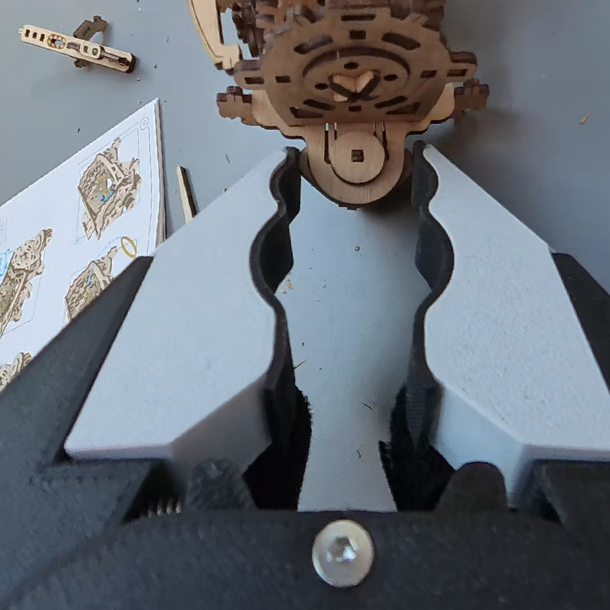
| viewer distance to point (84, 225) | 25.0 cm. |
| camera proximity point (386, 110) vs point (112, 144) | Point (386, 110). |
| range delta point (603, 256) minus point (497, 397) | 4.8 cm. |
